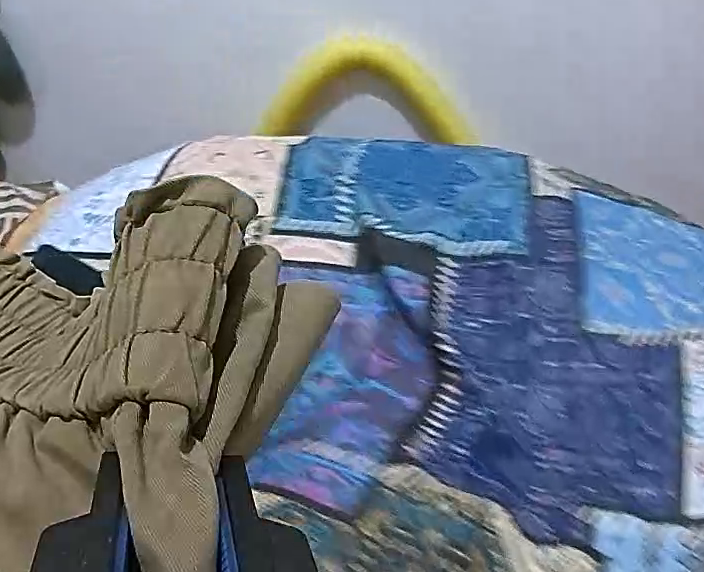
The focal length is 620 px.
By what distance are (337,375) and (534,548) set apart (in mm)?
217

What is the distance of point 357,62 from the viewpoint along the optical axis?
1.272m

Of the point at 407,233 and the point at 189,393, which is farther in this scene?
the point at 407,233

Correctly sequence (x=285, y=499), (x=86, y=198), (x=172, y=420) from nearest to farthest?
(x=172, y=420)
(x=285, y=499)
(x=86, y=198)

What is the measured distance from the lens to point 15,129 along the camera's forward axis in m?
1.493

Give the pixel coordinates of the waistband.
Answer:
(83, 343)

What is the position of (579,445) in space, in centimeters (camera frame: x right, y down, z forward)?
(16.9, 10.7, 41.4)

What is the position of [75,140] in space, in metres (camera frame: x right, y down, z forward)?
(-0.712, -0.399, 1.493)

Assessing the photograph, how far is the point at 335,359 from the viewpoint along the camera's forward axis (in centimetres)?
50.5

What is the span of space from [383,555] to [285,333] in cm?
20.1

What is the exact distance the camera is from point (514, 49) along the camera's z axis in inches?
47.79

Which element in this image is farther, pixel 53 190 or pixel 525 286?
pixel 53 190

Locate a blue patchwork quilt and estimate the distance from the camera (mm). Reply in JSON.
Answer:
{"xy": [583, 363], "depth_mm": 455}

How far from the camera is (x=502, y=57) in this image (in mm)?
1227

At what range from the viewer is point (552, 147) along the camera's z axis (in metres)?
1.318

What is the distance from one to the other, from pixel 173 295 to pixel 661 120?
1.382m

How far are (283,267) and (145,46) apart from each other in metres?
1.029

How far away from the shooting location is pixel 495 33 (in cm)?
120.2

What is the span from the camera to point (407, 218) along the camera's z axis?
1.910ft
